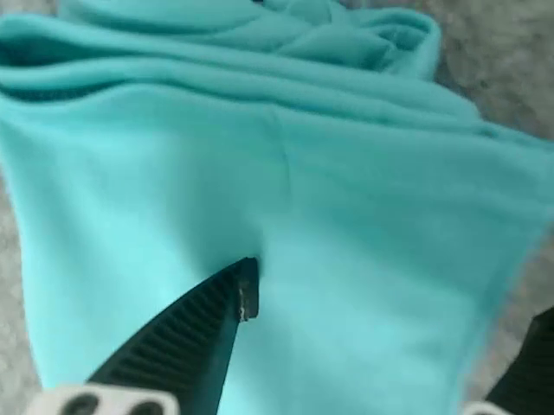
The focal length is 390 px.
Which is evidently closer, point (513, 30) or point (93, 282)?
point (513, 30)

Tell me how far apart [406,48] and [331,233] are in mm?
59

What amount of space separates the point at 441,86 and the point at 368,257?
5.6 cm

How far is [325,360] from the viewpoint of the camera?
140mm

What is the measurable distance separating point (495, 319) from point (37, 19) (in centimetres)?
17.3

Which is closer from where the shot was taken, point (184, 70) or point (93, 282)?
point (184, 70)

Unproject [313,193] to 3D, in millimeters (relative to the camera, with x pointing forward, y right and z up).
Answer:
(126, 9, 5)

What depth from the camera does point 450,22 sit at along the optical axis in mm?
112

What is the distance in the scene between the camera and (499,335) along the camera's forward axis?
0.13 m

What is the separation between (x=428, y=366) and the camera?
134 millimetres

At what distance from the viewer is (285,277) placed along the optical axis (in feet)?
0.44

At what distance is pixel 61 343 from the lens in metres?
0.15

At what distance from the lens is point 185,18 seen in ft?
0.38

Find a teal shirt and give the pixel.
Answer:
[346, 172]

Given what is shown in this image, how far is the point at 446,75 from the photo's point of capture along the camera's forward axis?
0.11m

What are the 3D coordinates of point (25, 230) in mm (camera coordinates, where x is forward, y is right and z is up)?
(139, -92, -8)

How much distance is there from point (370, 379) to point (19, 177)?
140 mm
